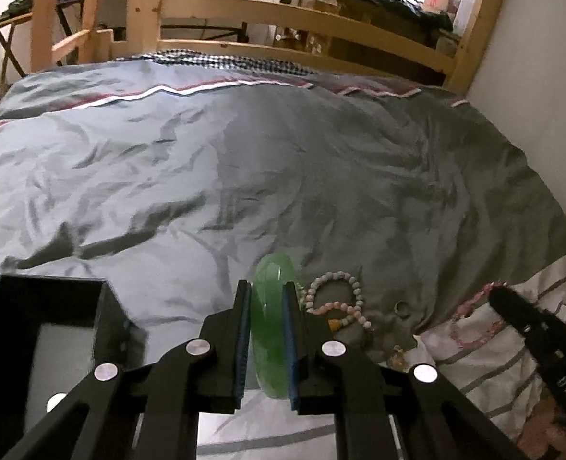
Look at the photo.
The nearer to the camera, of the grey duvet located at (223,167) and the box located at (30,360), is the box.
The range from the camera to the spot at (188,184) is 33.2 cm.
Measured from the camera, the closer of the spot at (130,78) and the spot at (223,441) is the spot at (223,441).
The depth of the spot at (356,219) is 38.8 cm.
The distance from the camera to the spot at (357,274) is 33.6 cm.
